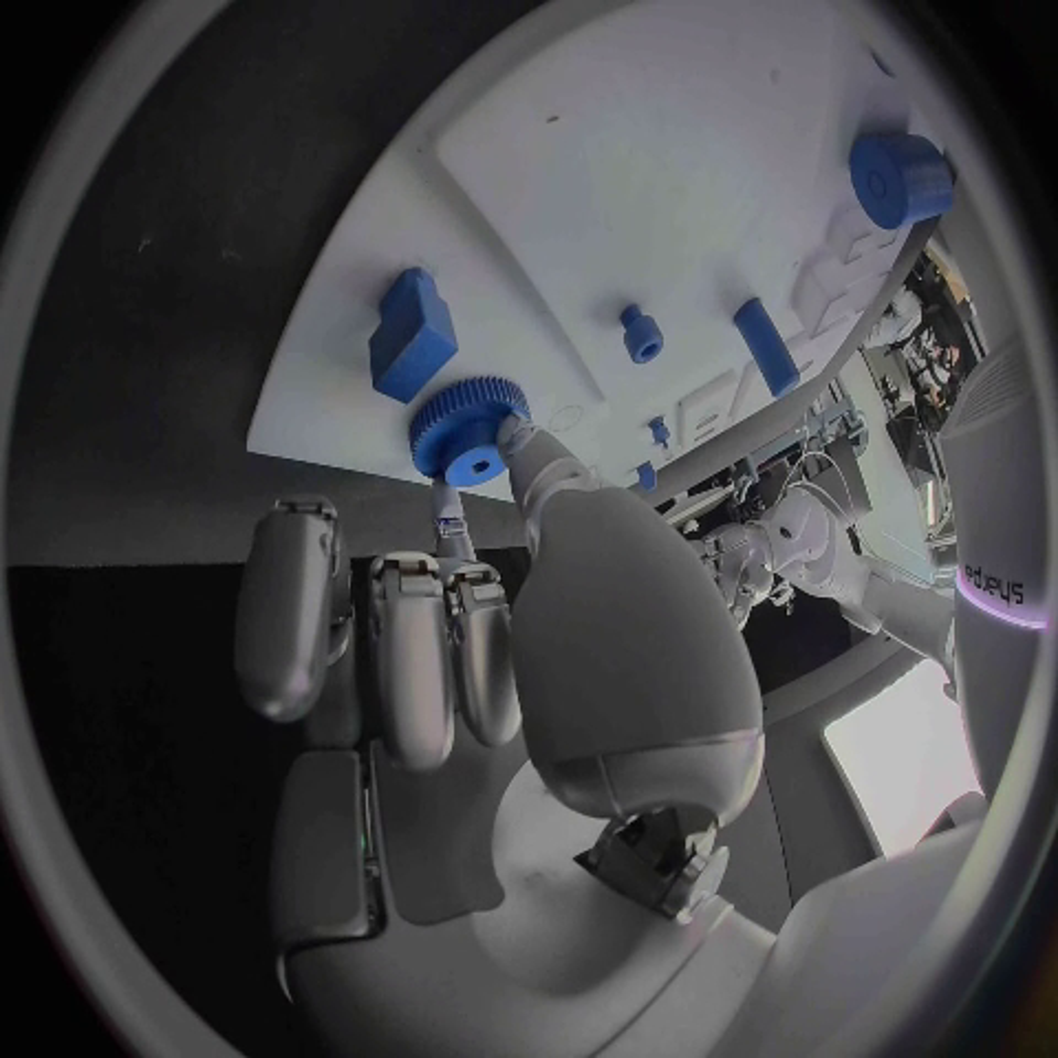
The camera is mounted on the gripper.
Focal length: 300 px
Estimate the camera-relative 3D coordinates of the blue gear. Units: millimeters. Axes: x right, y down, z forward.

(-29, -32, 123)

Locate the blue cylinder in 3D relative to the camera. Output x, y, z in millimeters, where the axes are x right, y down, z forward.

(106, -73, 97)

